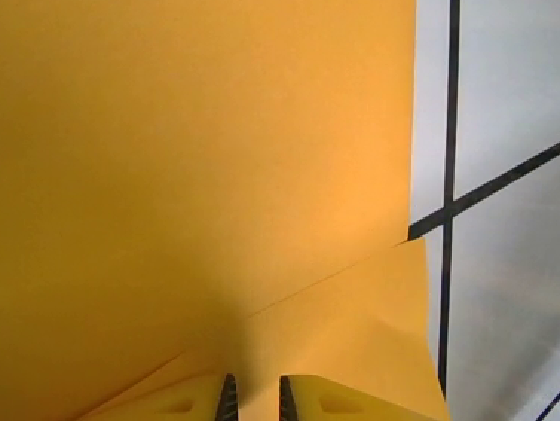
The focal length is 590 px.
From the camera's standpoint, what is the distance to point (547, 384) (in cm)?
21.1

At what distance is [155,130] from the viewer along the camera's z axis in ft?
0.245

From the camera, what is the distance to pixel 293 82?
0.090 metres

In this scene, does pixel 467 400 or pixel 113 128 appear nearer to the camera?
pixel 113 128

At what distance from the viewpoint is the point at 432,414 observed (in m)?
0.148

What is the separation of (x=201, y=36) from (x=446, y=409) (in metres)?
0.118

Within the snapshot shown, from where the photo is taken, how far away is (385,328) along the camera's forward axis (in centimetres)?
12.5

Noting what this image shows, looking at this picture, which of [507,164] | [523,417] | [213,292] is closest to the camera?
[213,292]

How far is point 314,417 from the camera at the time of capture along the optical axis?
7.5cm

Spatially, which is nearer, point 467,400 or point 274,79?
point 274,79

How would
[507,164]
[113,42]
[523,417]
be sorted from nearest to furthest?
1. [113,42]
2. [507,164]
3. [523,417]

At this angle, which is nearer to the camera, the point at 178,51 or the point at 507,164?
the point at 178,51

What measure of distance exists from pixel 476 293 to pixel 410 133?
58 mm

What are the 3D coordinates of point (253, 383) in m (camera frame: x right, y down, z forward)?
(-0.005, 0.029, 0.101)

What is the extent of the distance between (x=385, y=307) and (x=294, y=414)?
0.051 m

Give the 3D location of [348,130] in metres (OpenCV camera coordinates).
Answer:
(0.012, -0.014, 0.102)

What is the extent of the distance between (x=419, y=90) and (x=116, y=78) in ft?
0.216

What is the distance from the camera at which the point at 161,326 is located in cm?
8.3

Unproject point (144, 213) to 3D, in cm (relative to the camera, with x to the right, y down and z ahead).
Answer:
(-1.8, 0.0, 7.7)

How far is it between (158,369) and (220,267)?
0.68 inches

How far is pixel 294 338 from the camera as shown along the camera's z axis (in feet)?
0.345

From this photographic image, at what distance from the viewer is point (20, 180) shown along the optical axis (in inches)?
2.51

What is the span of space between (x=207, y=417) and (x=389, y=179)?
59 mm
